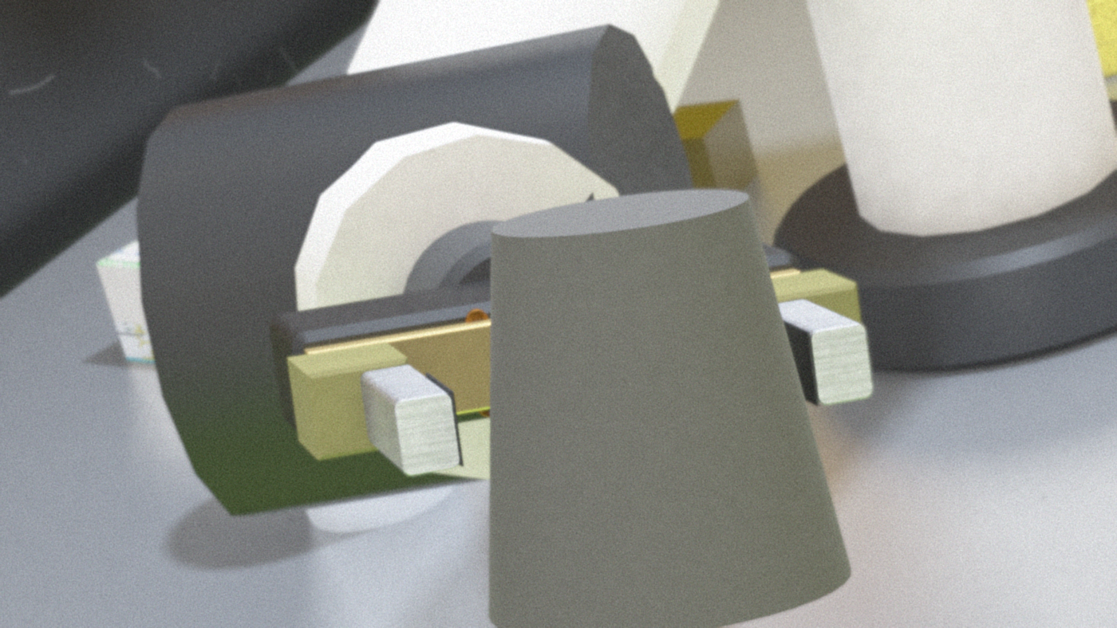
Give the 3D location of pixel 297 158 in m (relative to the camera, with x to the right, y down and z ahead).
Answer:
(-0.064, -0.038, 1.032)

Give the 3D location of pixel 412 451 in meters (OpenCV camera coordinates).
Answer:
(-0.029, 0.028, 0.842)

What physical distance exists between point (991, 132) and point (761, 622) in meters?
0.203

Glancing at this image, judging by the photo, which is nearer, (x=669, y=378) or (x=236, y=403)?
(x=669, y=378)

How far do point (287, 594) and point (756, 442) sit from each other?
0.451 m

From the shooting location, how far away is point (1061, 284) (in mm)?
1258

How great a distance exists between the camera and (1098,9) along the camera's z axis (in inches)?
58.41

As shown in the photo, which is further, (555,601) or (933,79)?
(933,79)

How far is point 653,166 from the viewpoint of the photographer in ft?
3.490

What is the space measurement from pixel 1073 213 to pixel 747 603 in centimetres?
48.3

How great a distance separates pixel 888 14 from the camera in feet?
4.146

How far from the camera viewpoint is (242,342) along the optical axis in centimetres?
102.6

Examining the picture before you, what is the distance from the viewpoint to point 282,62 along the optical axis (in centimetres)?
180.6

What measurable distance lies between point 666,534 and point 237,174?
0.256 metres

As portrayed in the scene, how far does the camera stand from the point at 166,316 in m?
1.030

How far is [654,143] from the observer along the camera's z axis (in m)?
1.070

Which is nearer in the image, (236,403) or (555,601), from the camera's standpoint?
(555,601)

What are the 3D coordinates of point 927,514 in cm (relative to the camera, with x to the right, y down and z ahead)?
(10.4, 5.7, 118.3)

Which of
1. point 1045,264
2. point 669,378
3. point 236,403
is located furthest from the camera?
point 1045,264

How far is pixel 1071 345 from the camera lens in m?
1.268

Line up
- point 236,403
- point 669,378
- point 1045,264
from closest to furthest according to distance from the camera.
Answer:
point 669,378, point 236,403, point 1045,264

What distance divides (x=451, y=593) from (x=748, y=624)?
0.111 m

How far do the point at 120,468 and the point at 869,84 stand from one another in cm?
28.9
